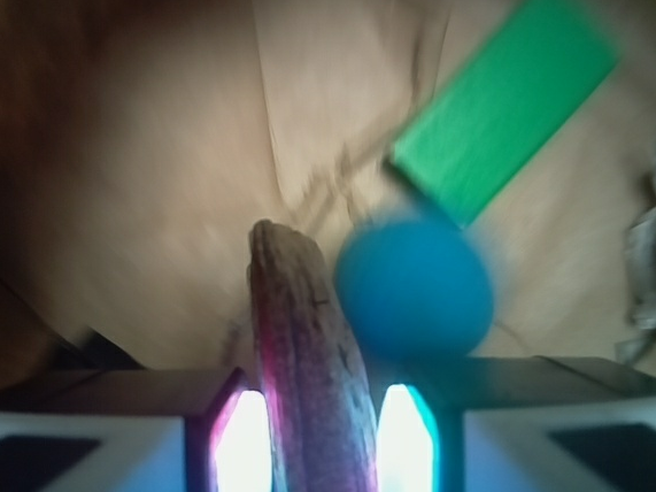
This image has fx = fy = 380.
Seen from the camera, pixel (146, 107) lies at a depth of 118 millimetres.
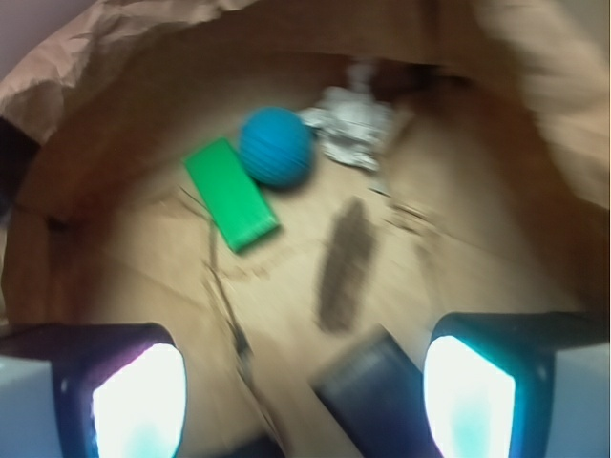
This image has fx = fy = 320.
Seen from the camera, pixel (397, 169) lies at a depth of 175 millimetres.
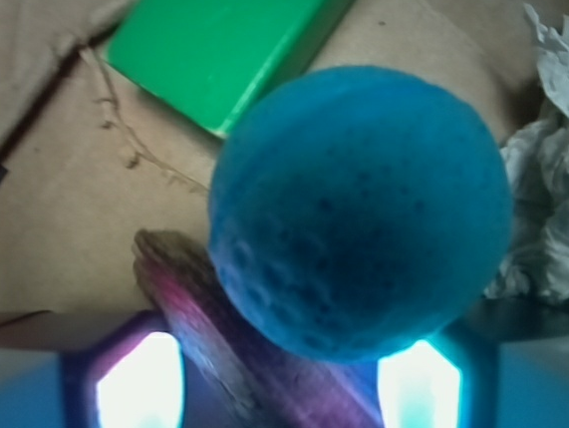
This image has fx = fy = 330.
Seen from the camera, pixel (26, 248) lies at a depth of 72 millimetres.
